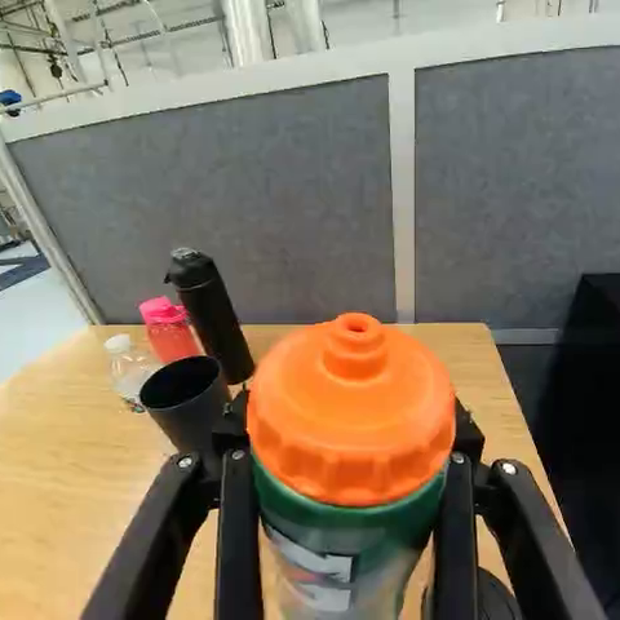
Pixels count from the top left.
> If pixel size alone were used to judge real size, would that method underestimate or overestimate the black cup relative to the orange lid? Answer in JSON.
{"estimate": "underestimate"}
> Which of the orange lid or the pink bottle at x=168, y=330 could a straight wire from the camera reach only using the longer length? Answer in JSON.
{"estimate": "the pink bottle"}
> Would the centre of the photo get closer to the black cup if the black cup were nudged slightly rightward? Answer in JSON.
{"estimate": "yes"}
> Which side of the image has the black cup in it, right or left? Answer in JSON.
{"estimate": "left"}
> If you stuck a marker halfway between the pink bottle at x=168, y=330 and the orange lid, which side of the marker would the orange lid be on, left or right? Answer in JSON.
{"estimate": "right"}
